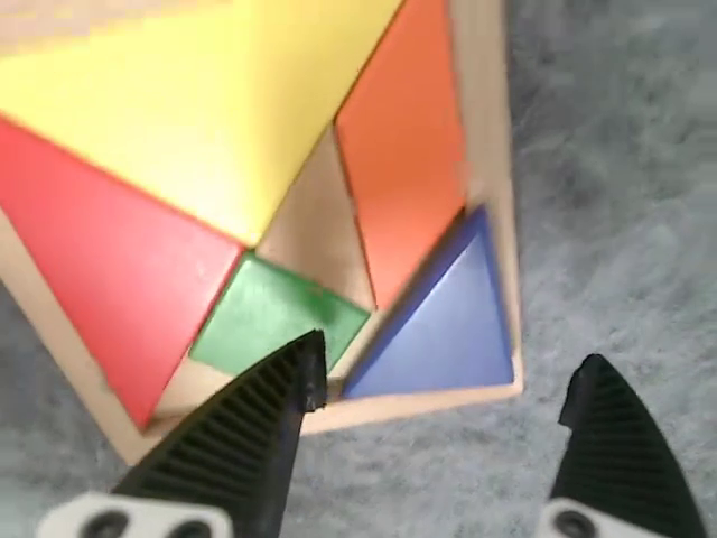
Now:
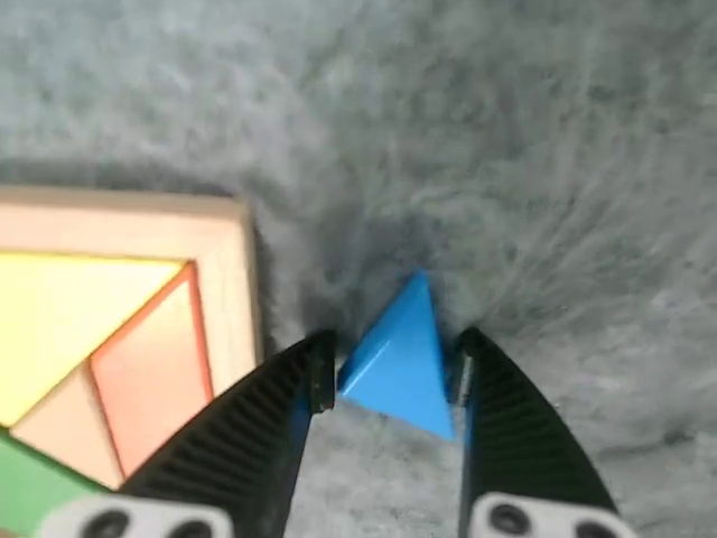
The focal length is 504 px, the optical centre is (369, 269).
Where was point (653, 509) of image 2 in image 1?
out of view
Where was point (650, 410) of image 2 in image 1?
out of view
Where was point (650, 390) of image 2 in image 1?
out of view
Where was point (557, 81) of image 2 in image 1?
out of view
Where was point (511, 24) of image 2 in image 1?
out of view
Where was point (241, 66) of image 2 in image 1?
out of view
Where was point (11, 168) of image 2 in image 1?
out of view
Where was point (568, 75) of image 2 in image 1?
out of view
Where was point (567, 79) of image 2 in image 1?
out of view
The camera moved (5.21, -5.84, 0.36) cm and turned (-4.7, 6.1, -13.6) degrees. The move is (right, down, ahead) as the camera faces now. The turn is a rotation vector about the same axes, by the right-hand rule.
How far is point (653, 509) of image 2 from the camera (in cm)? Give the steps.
Same point in image 1: out of view, so can't triangulate
Depth by eye ≈ 14.2 cm
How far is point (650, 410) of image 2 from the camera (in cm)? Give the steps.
Same point in image 1: out of view, so can't triangulate
Depth by eye ≈ 12.0 cm
